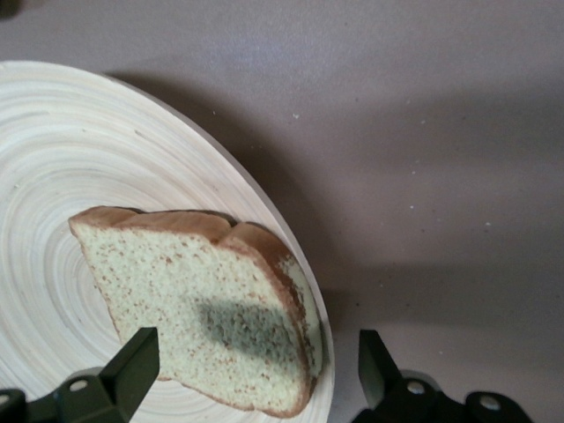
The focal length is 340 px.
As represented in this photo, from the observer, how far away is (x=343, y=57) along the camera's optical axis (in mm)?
152

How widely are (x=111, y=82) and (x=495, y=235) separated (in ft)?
0.605

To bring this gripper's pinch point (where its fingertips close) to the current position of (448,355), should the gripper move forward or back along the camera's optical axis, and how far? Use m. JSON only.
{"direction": "forward", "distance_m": 0.021}

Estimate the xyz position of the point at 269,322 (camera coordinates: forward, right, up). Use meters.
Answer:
(0.143, -0.006, -0.046)

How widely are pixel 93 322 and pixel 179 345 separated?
0.347ft

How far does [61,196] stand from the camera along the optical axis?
208 millimetres

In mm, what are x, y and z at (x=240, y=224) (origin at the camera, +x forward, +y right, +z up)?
(150, -19, -5)

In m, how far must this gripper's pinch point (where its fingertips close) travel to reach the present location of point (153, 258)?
0.065

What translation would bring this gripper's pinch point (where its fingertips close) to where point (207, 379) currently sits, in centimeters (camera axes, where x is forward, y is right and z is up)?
(2.0, -3.1, -3.0)

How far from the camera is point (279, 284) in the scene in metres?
0.133

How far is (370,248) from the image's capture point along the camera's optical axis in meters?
0.178

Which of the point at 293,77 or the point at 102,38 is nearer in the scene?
the point at 293,77

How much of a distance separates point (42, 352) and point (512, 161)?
1.142ft

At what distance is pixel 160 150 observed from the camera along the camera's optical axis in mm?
159

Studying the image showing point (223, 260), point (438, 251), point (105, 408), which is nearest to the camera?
point (105, 408)

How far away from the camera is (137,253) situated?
0.172m

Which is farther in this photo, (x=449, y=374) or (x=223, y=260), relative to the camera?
(x=449, y=374)

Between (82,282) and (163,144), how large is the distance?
0.145 meters

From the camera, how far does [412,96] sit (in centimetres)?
14.9

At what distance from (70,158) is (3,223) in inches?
3.49

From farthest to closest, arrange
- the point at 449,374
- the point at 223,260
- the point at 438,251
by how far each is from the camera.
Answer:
1. the point at 449,374
2. the point at 438,251
3. the point at 223,260

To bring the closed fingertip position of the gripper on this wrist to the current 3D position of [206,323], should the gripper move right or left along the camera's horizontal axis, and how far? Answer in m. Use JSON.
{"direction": "left", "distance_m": 0.027}

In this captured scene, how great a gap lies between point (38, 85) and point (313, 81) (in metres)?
0.129

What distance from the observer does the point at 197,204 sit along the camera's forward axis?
17.0cm

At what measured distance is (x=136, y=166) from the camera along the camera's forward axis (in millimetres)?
175

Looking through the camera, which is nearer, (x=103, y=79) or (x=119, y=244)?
(x=103, y=79)

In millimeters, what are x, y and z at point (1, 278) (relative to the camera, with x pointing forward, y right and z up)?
(249, -209, -49)
